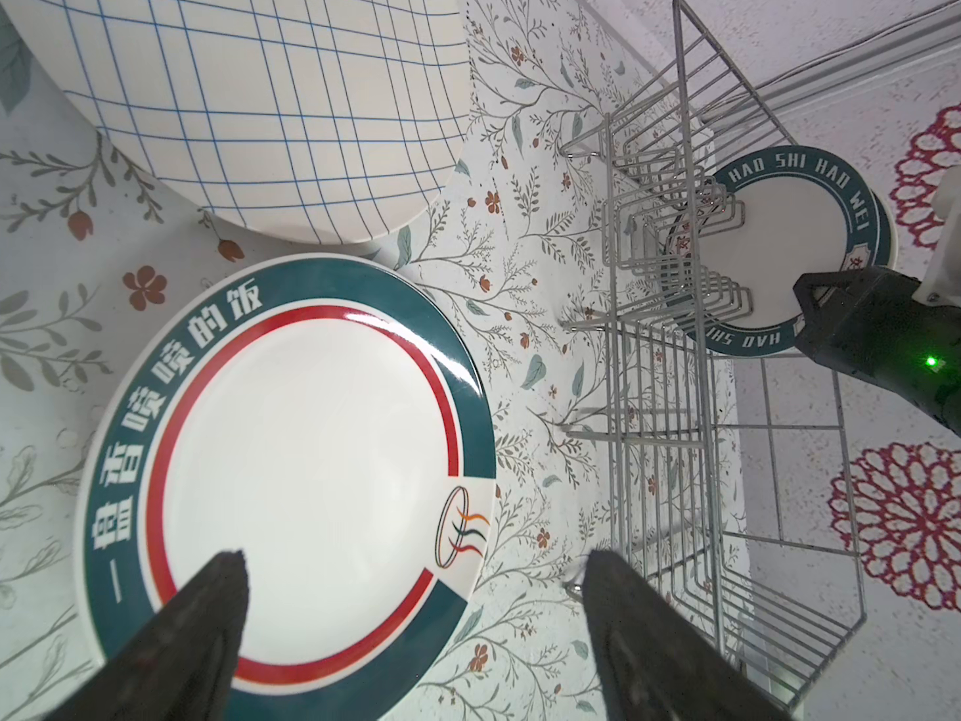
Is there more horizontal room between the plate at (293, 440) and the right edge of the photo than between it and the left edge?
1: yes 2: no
1: yes

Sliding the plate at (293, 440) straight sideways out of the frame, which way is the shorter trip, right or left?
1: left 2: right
1: left

